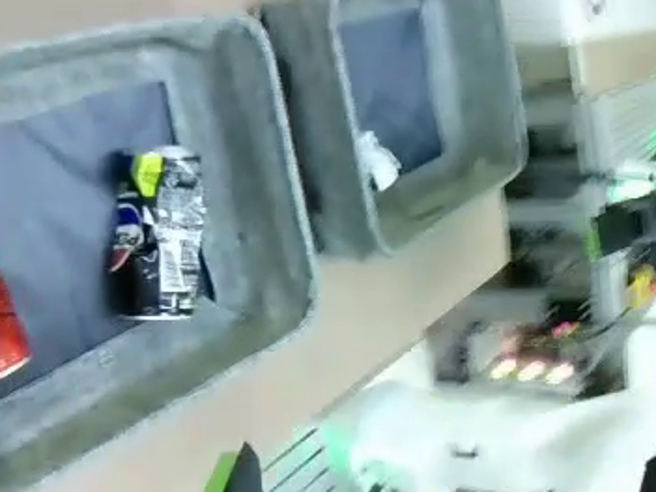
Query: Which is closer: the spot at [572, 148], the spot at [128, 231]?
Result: spot at [128, 231]
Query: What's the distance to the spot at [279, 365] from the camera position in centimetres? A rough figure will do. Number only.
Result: 57
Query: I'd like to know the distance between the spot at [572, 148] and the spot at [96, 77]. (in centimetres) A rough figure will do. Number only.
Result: 146
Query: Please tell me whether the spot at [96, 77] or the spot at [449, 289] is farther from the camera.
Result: spot at [449, 289]
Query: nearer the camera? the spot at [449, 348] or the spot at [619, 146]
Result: spot at [619, 146]
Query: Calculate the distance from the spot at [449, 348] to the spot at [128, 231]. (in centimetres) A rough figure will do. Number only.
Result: 205
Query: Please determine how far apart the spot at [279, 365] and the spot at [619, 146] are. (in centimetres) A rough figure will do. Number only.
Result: 147
